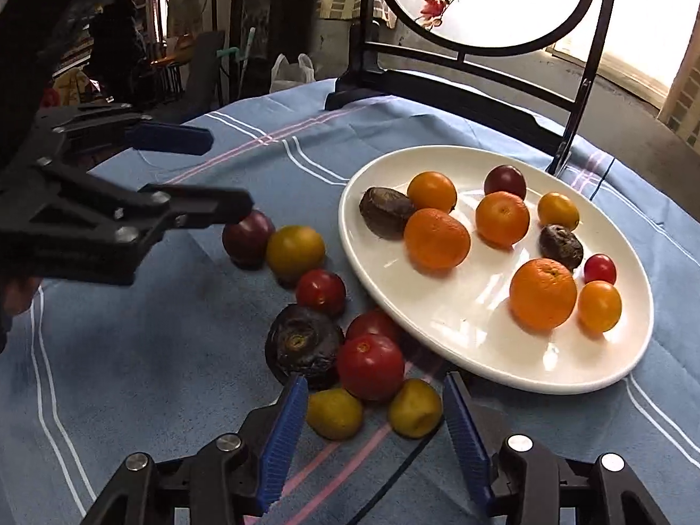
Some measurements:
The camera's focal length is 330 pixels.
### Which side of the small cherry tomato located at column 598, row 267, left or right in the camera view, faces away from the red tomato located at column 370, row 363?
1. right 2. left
1. right

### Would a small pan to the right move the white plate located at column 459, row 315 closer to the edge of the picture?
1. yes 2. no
2. no

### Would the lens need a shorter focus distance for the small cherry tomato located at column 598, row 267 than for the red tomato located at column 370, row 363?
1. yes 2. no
2. no

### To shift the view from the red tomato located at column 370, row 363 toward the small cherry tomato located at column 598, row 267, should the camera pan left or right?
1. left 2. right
2. right

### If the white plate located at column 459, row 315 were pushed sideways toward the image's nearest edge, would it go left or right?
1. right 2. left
1. right

